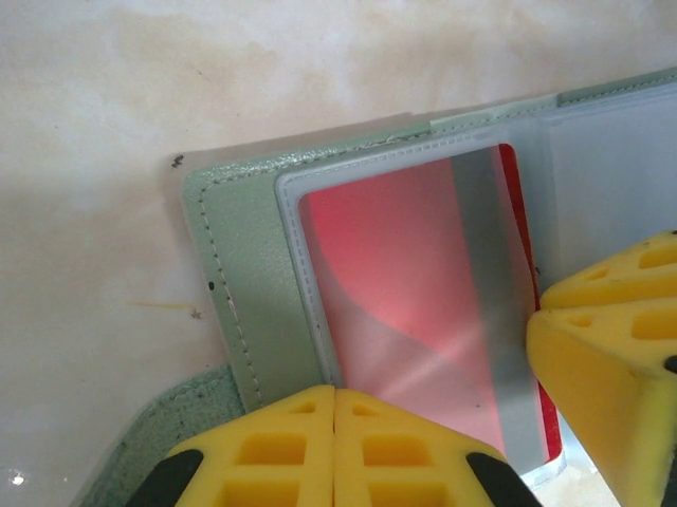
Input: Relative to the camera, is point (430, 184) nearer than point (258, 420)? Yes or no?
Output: No.
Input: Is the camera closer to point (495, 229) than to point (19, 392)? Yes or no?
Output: No.
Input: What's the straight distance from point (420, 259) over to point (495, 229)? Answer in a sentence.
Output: A string stretched from point (420, 259) to point (495, 229) would measure 0.9 inches.
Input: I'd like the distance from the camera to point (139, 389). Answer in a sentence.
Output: Point (139, 389) sits 3.3 inches from the camera.
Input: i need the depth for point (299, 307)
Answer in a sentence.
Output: Point (299, 307) lies at roughly 3.6 inches from the camera.
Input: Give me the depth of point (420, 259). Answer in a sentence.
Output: Seen from the camera, point (420, 259) lies at a depth of 3.9 inches.
